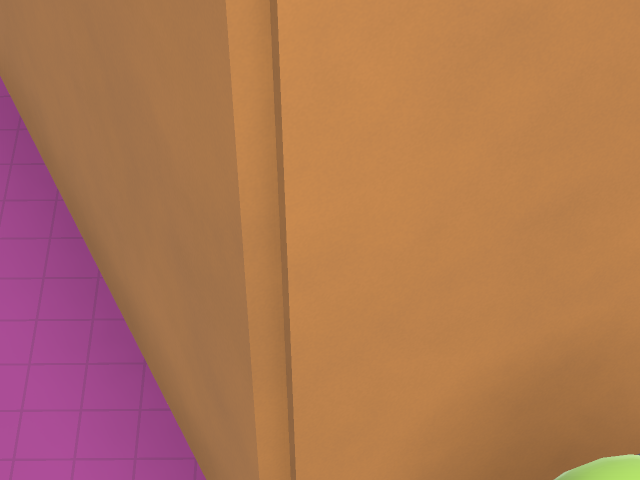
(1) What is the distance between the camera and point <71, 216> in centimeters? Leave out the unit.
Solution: 54
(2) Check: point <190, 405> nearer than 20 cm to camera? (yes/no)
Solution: No.
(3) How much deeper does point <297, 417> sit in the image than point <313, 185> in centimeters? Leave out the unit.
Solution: 5
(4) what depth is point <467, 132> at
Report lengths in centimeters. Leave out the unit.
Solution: 33
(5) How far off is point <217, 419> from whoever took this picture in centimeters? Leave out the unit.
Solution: 41
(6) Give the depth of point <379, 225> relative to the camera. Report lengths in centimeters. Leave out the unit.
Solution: 33
